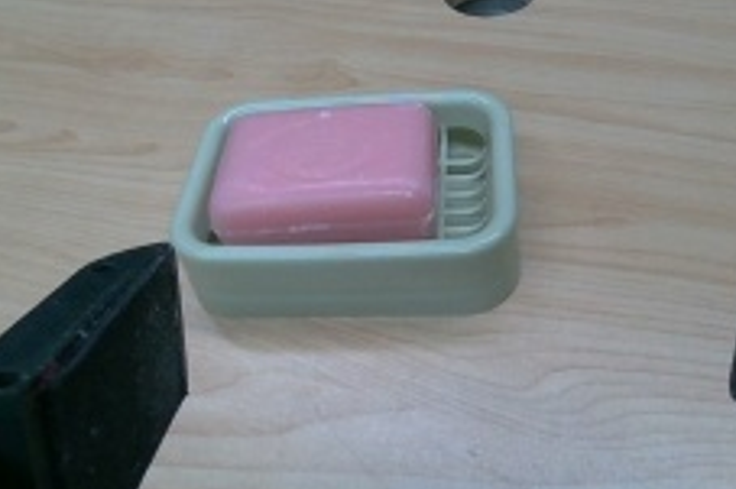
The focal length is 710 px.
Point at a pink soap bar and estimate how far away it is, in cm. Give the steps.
Pixel: (322, 170)
Endpoints: (214, 177), (434, 171)
Apparent size = sqrt((434 - 214)**2 + (177 - 171)**2) = 220 px
Real size ~ 7.7 cm
Depth = focal length * real size / apparent size = 710 * 7.7 / 220 = 24.9 cm
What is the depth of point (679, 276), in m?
0.250
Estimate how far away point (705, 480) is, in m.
0.204
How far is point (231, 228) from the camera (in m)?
0.240
